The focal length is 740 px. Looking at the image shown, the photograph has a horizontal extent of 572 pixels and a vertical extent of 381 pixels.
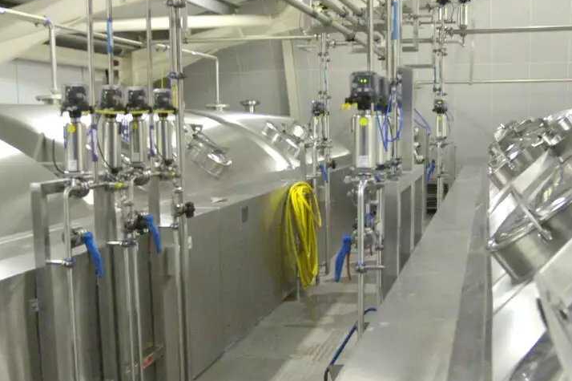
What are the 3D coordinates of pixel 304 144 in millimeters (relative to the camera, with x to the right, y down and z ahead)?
(144, -333, 5677)

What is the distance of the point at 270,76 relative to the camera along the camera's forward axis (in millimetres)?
9196

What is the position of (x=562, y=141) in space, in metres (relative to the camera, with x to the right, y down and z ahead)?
(0.84, -0.14, 2.27)

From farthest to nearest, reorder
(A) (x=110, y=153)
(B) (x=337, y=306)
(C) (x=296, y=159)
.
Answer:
1. (C) (x=296, y=159)
2. (B) (x=337, y=306)
3. (A) (x=110, y=153)

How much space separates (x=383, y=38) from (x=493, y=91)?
4659 millimetres

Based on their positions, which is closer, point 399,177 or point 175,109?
point 175,109

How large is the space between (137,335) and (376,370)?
65.1 inches

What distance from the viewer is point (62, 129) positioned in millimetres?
3217

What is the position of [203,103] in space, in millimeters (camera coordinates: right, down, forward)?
(-1037, -1084, 9616)

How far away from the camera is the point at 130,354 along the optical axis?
8.49ft

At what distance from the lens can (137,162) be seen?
2.78 m

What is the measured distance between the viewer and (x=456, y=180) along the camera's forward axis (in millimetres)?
5073

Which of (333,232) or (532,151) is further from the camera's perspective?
(333,232)

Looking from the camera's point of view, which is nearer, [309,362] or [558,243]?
[558,243]

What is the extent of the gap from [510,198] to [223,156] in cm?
231

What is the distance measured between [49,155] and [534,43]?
6.42 metres

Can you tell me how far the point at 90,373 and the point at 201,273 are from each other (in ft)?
3.37

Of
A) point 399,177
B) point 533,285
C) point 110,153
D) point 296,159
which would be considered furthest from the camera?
point 296,159

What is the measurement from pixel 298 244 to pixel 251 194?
63 cm

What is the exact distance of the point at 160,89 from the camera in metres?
2.82

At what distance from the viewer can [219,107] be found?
5.76 metres

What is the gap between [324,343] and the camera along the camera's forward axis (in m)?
3.87

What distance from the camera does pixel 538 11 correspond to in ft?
27.3
